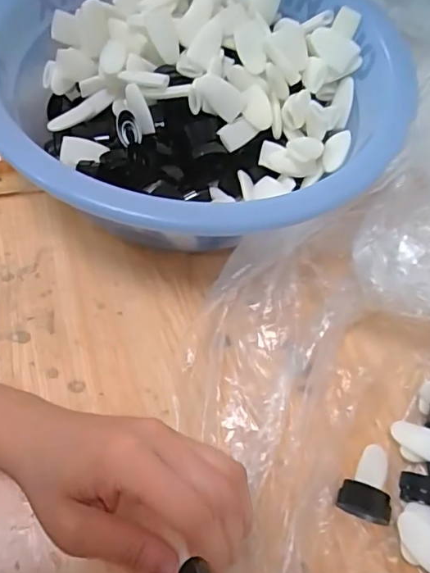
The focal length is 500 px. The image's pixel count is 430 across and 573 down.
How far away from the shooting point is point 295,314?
38.5cm

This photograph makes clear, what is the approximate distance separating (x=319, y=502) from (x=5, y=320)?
26.2 cm

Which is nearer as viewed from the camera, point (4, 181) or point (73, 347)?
point (73, 347)

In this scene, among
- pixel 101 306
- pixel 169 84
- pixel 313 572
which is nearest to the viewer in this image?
pixel 313 572

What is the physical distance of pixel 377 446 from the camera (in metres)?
0.36

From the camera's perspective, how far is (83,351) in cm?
37.3

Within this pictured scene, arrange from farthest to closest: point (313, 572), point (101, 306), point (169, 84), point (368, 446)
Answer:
1. point (169, 84)
2. point (101, 306)
3. point (368, 446)
4. point (313, 572)

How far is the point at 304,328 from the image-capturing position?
378mm

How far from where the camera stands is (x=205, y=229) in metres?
0.32

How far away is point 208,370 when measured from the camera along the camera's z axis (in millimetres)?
366

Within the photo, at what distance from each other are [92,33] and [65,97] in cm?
6.5

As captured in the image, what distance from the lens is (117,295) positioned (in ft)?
1.33

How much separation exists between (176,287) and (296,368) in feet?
0.40

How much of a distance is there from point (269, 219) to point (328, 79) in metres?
0.20

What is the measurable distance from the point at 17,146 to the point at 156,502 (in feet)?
0.81

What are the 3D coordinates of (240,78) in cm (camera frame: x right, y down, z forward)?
(2.1, -18.5, 46.2)

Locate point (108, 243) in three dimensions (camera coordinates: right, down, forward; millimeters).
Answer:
(-94, -36, 431)

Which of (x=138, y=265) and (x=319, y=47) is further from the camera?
(x=319, y=47)

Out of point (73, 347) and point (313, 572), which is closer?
point (313, 572)

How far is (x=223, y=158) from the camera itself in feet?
1.49

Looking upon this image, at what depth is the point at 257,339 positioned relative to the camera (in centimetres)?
38.4

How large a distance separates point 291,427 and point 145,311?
0.474 feet

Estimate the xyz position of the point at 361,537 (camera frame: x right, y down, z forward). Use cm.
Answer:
(9.5, 16.5, 33.0)
